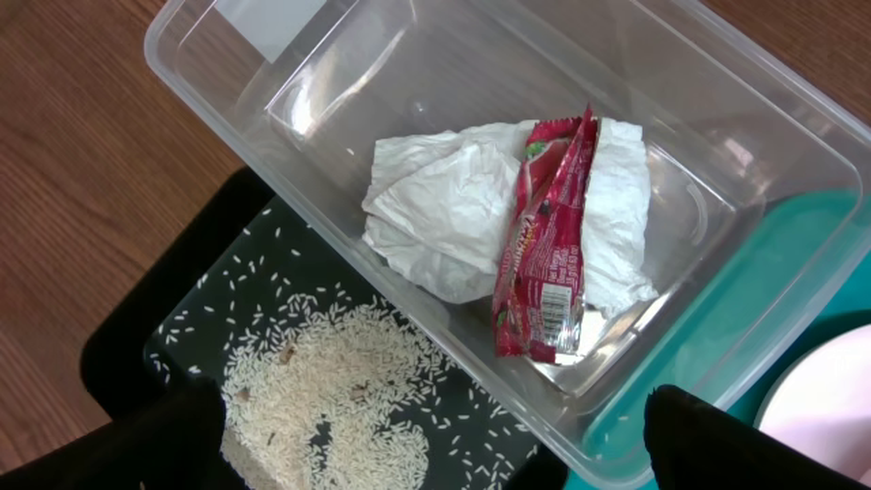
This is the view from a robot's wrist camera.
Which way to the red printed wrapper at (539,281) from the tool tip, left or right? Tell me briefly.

Confirmed: right.

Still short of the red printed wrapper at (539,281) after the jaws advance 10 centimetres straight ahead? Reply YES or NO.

YES.

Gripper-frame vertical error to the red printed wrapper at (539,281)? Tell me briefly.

Go 5.0 centimetres down.

